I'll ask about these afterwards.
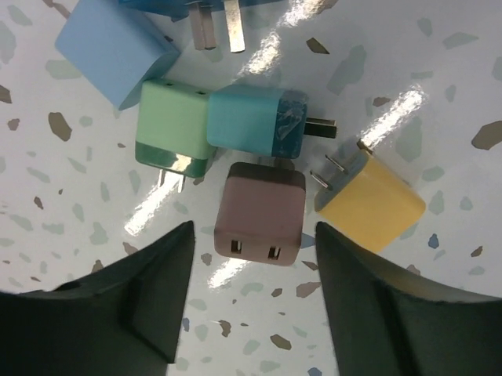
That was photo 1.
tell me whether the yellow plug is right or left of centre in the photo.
Right
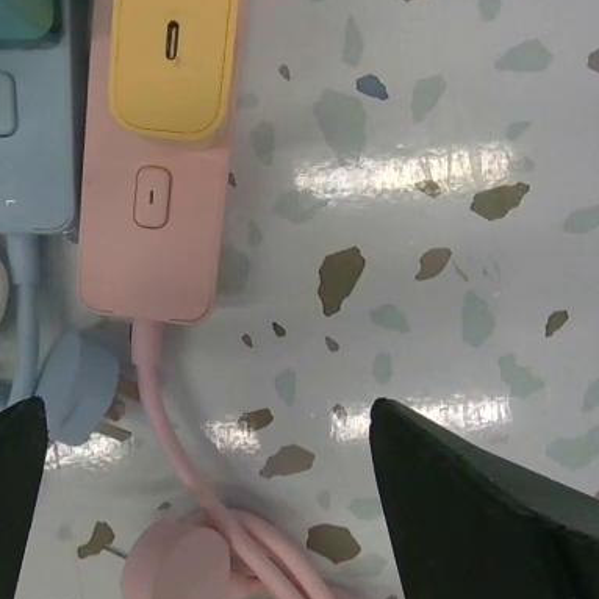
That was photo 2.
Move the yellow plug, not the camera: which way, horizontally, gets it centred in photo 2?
Right
